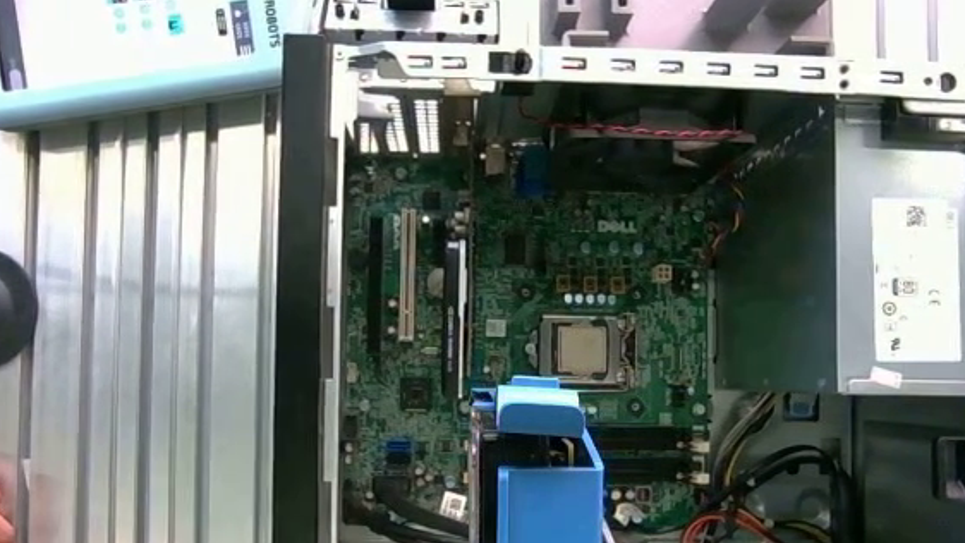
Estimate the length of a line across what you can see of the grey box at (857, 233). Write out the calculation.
Physical size ≈ 13.8 cm
Edge pixels: (857, 105), (857, 394)
Size in the image = 394 − 105 = 289 px
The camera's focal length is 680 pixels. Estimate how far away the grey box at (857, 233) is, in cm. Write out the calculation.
Distance from the camera = focal length × physical size / size in the image = 680 × 13.8 / 289 = 32.5 cm
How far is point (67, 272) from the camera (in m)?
0.456
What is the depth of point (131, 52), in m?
0.436
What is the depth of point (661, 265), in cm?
45.5
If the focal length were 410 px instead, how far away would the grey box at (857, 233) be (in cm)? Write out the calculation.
Distance from the camera = focal length × physical size / size in the image = 410 × 13.8 / 289 = 19.6 cm
